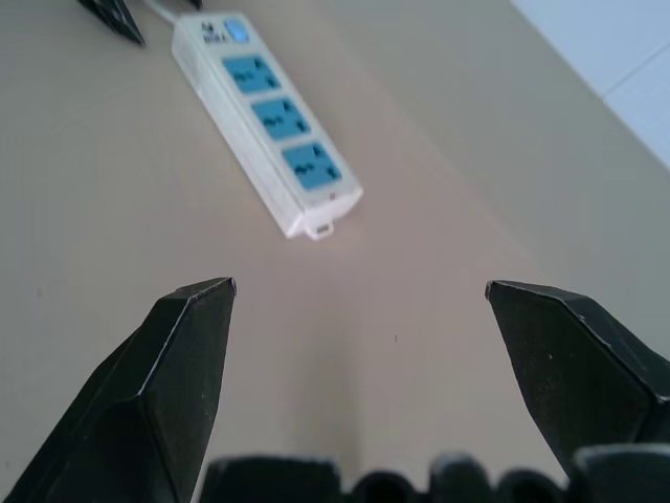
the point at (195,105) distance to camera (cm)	31.7
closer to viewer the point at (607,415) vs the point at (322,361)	point at (607,415)
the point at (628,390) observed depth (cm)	6.0
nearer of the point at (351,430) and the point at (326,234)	point at (351,430)
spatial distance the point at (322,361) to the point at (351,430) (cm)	4.6
